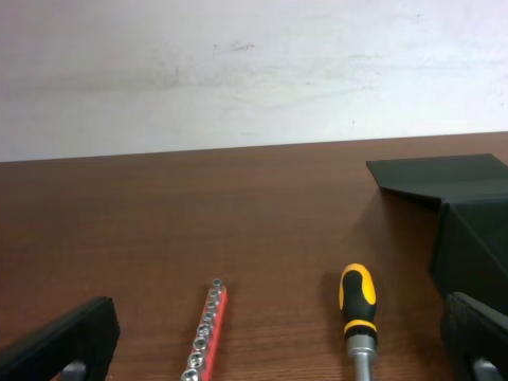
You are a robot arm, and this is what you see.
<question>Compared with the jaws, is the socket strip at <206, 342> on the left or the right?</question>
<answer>left</answer>
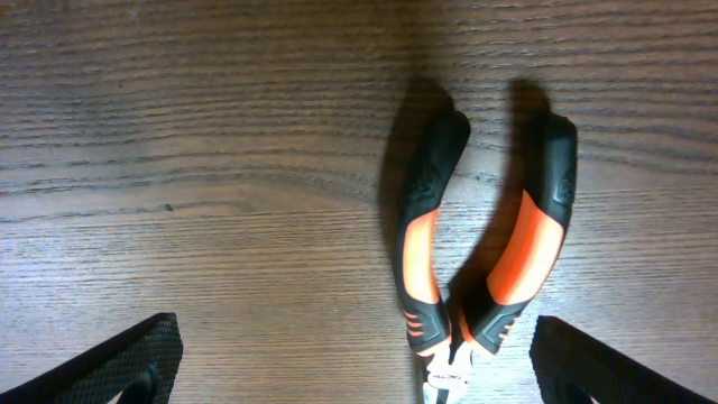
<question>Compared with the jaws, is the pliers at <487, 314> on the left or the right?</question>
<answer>right</answer>
